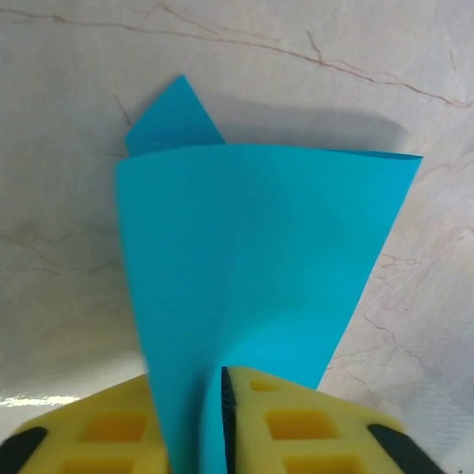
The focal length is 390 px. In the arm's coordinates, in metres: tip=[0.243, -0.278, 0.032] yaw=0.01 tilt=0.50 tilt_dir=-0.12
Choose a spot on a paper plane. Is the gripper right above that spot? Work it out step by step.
Paper plane: pixel (237, 286)
Spot straight below the gripper: (177, 343)
Gap right in the picture ≈ 0.015 m
Gap up in the picture ≈ 0.017 m
Picture right, in the arm's axes = (cos(yaw), sin(yaw)) = (cos(0.01), sin(0.01)) = (1.000, 0.010)
Picture up, in the arm's axes = (-sin(yaw), cos(yaw)) = (-0.010, 1.000)
Move = gap right × picture right + gap up × picture up = 0.015 × (1.000, 0.010) + 0.017 × (-0.010, 1.000) = (0.015, 0.017) m
New position = tip + move = (0.243, -0.278) + (0.015, 0.017) = (0.258, -0.261) m
Length of the move = √(0.015² + 0.017²) = 0.023 m
Lined up (within 0.02 m)? 0.023 ≥ 0.02, so no
